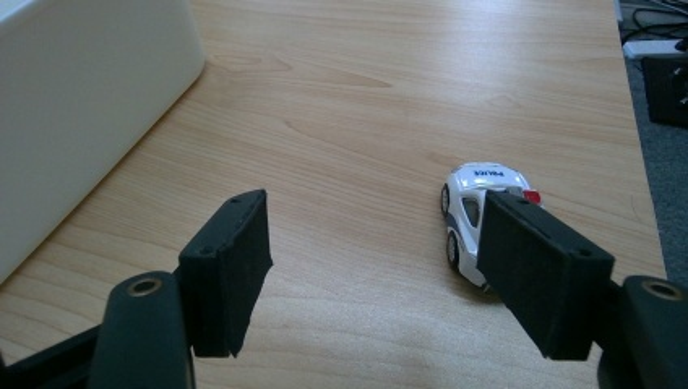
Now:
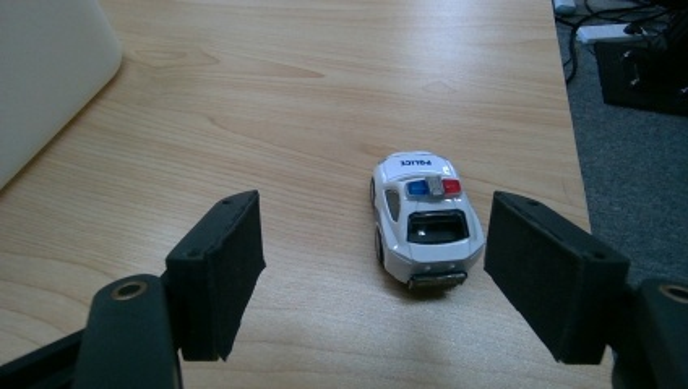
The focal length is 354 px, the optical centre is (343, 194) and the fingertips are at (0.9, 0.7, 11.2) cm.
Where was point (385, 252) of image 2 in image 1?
[461, 256]
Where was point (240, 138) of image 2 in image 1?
[315, 141]
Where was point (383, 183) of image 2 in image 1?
[459, 191]
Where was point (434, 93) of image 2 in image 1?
[499, 107]
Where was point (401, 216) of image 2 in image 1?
[479, 223]
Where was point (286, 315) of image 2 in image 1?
[364, 309]
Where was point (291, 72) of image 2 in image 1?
[360, 81]
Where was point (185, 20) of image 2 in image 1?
[259, 28]
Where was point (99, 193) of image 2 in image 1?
[188, 186]
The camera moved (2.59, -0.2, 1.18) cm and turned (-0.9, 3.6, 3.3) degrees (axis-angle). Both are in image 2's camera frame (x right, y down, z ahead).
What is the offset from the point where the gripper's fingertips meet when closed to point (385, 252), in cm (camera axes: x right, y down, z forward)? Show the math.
Match in image 1: (461, 256)
Lens distortion: small
Corrected for the turn = (461, 256) rotated by (0.9, -3.6, -3.3) degrees = (440, 243)
Parallax in x = 440 - 385 = 55 px
Pixels from centre = 440 - 343 = 97 px
Depth = (focal length * move right - pixels from centre * move ahead) / parallax = (354 * 2.59 - 97 * 1.18) / 55 = (916.86 - 114.46) / 55 = 802.4 / 55 = 14.6 cm
Right of the camera = (x - centre x) * depth / focal length = (385 - 343) * 14.6 / 354 = 1.7 cm
Down from the camera = (y - centre y) * depth / focal length = (252 - 194) * 14.6 / 354 = 2.4 cm
From the fingertips = (right, down, depth) - fingertips = (1.7, 2.4, 14.6) - (0.9, 0.7, 11.2) = (0.8, 1.7, 3.4) cm
Between the fingers? no
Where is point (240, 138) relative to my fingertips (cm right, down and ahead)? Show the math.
Match in image 1: (315, 141)
Lens distortion: small
Corrected for the turn = (315, 141) rotated by (0.9, -3.6, -3.3) degrees = (289, 137)
Parallax in x = 289 - 240 = 49 px
Pixels from centre = 289 - 343 = -54 px
Depth = (focal length * move right - pixels from centre * move ahead) / parallax = (354 * 2.59 - (-54) * 1.18) / 49 = (916.86 - (-63.72)) / 49 = 980.58 / 49 = 20.0 cm
Right of the camera = (x - centre x) * depth / focal length = (240 - 343) * 20.0 / 354 = -5.8 cm
Down from the camera = (y - centre y) * depth / focal length = (138 - 194) * 20.0 / 354 = -3.2 cm
From the fingertips = (right, down, depth) - fingertips = (-5.8, -3.2, 20.0) - (0.9, 0.7, 11.2) = (-6.7, -3.9, 8.8) cm
Between the fingers? no
